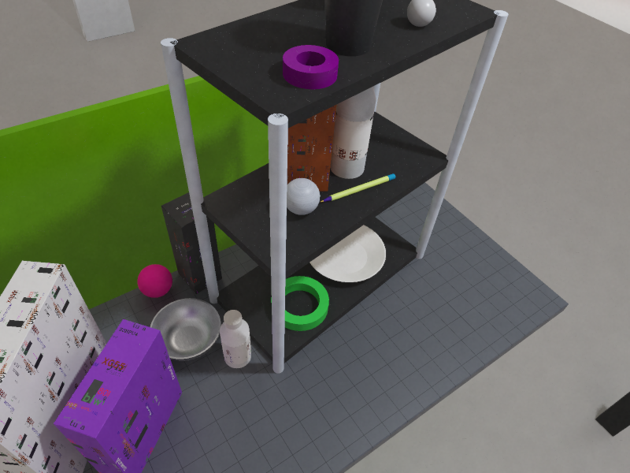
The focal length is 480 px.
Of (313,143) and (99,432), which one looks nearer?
(99,432)

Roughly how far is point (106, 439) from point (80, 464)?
18.2 cm

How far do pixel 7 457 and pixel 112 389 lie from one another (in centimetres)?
13.1

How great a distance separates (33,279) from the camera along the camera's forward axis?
2.016 ft

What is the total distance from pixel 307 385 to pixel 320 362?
0.053m

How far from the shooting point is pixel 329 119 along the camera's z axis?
0.687 m

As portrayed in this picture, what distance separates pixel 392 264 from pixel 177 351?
1.546ft

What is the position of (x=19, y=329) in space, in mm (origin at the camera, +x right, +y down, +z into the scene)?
(-349, 110, 566)

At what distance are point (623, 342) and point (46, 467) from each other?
215.0 centimetres

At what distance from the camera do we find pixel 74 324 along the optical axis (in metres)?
0.675

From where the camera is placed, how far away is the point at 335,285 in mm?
987

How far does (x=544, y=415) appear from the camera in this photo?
177.7cm

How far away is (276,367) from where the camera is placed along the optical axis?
856 mm

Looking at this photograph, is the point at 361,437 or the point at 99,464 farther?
the point at 361,437

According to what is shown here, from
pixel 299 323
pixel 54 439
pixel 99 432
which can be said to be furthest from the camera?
pixel 299 323

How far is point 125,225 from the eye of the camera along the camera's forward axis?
1.172 meters

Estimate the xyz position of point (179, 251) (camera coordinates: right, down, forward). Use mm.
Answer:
(-259, 29, 915)

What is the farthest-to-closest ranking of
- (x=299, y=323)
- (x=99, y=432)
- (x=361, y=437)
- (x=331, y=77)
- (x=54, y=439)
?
(x=299, y=323) > (x=361, y=437) > (x=54, y=439) > (x=99, y=432) > (x=331, y=77)

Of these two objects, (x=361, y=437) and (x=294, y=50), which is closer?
(x=294, y=50)

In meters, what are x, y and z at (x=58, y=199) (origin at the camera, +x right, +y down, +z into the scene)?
(-0.546, -0.078, 1.021)

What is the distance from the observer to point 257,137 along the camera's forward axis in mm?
1234

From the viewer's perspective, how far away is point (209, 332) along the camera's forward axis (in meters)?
0.909

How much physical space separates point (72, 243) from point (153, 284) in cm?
33.0
